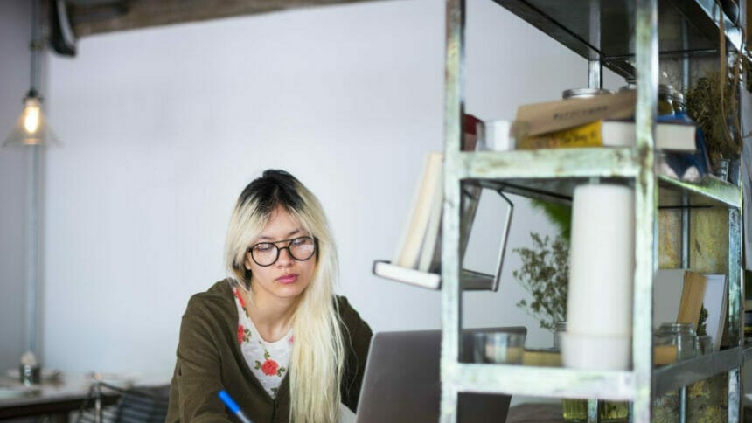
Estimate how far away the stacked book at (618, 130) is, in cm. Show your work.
Edge pixels: (516, 112), (706, 149)
Actual span ≈ 30.5 cm
Apparent span = sqrt((706 - 516)^2 + (149 - 112)^2) = 194 px
Focal length ≈ 1020 px
Distance = focal length * actual span / apparent span = 1020 * 30.5 / 194 = 160.4 cm
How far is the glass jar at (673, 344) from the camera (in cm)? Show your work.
Edge pixels: (655, 344), (698, 344)
Actual span ≈ 7.8 cm
Apparent span = 698 - 655 = 43 px
Distance = focal length * actual span / apparent span = 1020 * 7.8 / 43 = 185.0 cm
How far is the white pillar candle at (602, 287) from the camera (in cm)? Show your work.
Edge pixels: (603, 183), (595, 370)
Actual span ≈ 28.3 cm
Apparent span = sqrt((603 - 595)^2 + (370 - 183)^2) = 187 px
Distance = focal length * actual span / apparent span = 1020 * 28.3 / 187 = 154.4 cm
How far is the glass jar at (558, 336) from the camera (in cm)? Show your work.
Edge pixels: (561, 320), (556, 350)
Actual span ≈ 8.0 cm
Apparent span = sqrt((561 - 556)^2 + (350 - 320)^2) = 30 px
Distance = focal length * actual span / apparent span = 1020 * 8.0 / 30 = 272.0 cm
